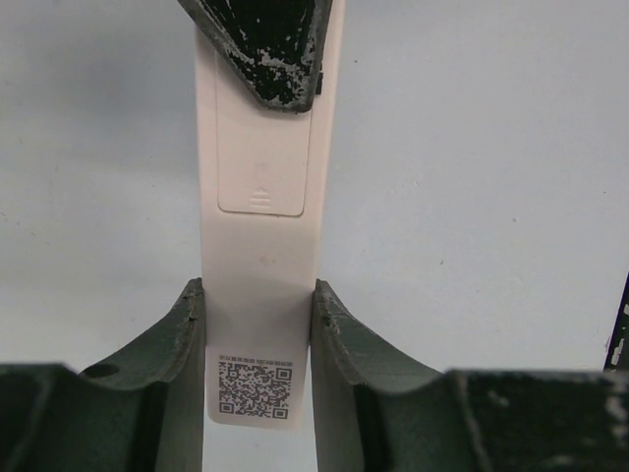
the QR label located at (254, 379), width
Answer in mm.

25 millimeters

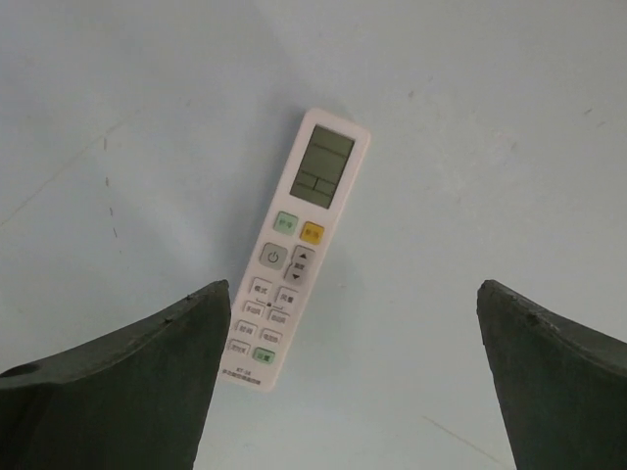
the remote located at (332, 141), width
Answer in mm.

36 millimeters

